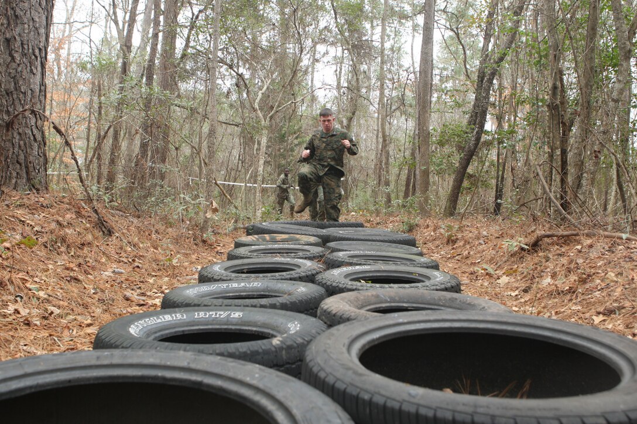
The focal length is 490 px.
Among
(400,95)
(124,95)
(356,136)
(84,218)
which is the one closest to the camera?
(84,218)

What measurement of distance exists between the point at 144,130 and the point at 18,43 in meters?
5.11

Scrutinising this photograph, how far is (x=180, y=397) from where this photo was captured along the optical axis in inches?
64.7

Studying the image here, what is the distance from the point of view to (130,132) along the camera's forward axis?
1328 centimetres

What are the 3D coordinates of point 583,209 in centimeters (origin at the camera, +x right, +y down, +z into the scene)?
(363, -4, 665)

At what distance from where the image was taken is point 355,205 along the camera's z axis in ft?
62.7

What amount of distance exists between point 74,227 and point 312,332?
4.46 meters

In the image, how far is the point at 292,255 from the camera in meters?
5.32

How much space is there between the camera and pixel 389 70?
24375 mm

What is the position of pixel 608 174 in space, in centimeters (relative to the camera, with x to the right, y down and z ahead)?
(587, -75, 982)

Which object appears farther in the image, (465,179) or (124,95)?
(465,179)

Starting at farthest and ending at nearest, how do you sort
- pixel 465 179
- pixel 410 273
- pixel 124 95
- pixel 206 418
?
pixel 465 179
pixel 124 95
pixel 410 273
pixel 206 418

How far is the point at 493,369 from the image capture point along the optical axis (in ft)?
7.14

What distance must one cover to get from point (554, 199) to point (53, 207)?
6.52 metres

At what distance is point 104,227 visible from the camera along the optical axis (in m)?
6.32

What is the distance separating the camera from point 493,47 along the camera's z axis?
11.9m

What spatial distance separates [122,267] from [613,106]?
7082mm

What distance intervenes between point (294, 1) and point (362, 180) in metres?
13.5

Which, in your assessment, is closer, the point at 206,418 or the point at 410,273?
the point at 206,418

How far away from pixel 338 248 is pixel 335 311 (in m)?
2.94

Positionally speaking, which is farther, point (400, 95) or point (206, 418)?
point (400, 95)

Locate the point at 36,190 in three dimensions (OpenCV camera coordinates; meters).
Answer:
(-3.53, -0.28, 6.08)

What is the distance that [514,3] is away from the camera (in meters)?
12.2
